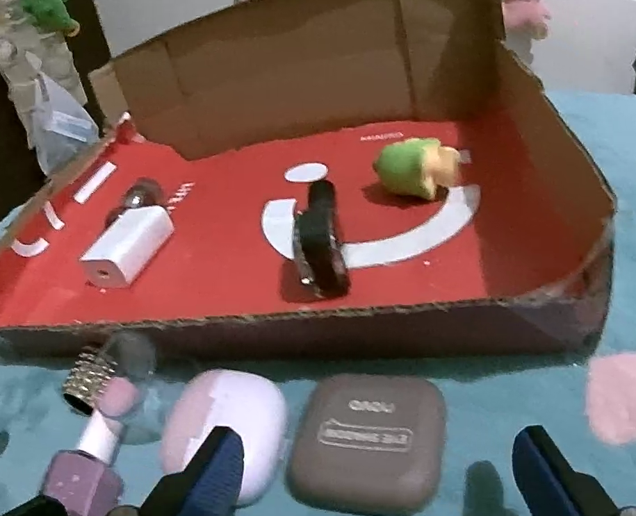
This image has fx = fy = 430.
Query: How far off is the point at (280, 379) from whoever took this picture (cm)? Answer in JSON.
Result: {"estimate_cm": 17.3}
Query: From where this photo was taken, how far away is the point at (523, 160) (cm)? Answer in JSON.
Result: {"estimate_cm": 22.0}
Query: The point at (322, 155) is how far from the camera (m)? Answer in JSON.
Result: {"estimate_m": 0.344}
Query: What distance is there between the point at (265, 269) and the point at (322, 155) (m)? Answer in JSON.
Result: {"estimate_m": 0.147}
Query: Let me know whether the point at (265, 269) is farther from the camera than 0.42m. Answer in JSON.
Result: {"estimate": false}
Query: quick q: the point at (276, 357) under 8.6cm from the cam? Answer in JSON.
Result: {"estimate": false}
